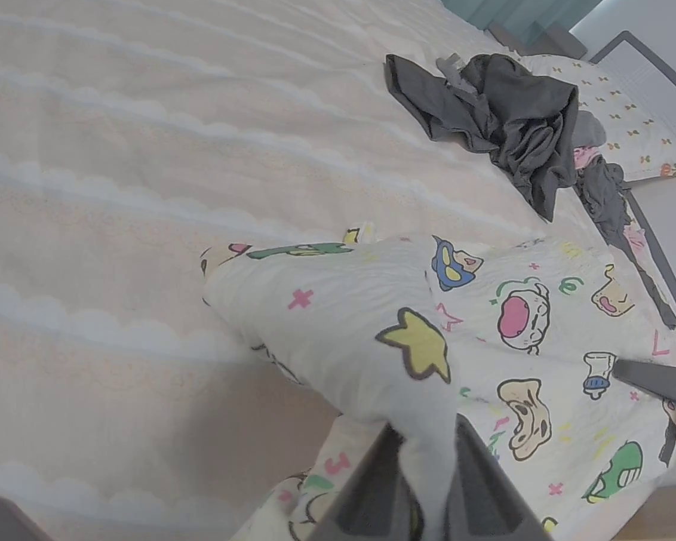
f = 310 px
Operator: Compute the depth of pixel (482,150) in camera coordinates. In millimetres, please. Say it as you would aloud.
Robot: three hundred sixty-six millimetres
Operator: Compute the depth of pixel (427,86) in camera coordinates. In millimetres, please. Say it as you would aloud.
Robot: three hundred thirty-nine millimetres
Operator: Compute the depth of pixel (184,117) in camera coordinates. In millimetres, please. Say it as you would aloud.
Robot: two hundred twelve millimetres
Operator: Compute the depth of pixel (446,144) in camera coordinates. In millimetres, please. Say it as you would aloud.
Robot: three hundred thirty-seven millimetres
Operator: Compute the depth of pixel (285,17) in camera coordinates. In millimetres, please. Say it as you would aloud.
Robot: three hundred thirty-five millimetres
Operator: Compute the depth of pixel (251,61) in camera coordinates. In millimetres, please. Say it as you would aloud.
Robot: two hundred sixty-nine millimetres
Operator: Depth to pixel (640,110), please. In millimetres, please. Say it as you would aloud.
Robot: six hundred fifty-two millimetres
